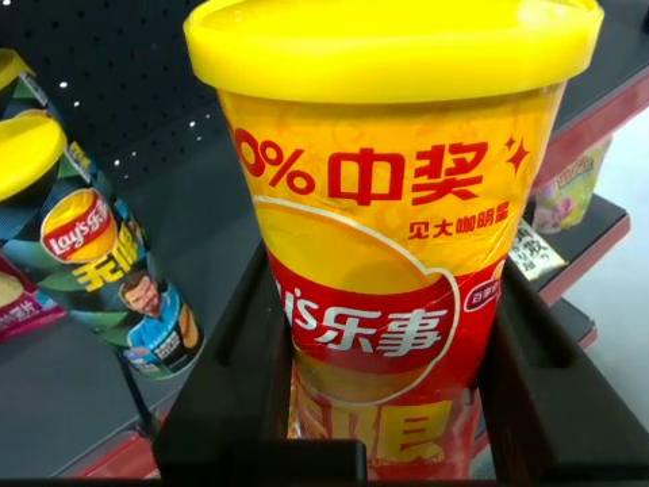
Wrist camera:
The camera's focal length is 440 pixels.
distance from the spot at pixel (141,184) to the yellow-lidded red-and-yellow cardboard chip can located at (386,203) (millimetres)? Approximately 548 mm.
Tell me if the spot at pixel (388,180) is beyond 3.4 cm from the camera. Yes
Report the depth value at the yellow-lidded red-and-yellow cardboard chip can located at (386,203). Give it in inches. 2.6 in, roughly.
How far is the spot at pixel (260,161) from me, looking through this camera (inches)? Maybe 2.8 in.
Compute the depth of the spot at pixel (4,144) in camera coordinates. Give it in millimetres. I'd estimate 245 mm.
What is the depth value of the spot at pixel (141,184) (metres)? Roughly 0.557 m.
